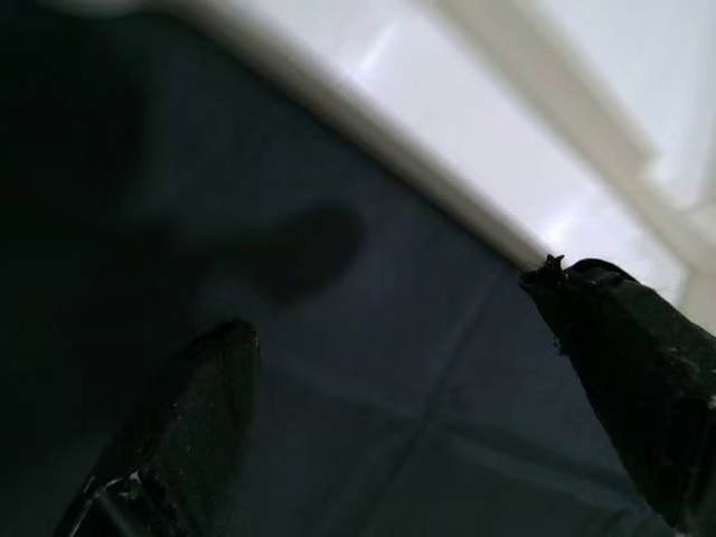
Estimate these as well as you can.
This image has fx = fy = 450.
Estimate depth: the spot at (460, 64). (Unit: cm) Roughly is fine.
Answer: 14cm
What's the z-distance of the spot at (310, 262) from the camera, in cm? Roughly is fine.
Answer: 15cm
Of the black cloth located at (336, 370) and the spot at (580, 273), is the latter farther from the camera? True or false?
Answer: false
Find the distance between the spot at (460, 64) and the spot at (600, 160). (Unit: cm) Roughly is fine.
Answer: 7cm
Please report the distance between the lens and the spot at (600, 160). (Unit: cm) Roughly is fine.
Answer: 17cm
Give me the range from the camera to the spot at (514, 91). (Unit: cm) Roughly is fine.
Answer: 15cm
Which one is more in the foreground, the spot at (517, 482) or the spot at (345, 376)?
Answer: the spot at (345, 376)
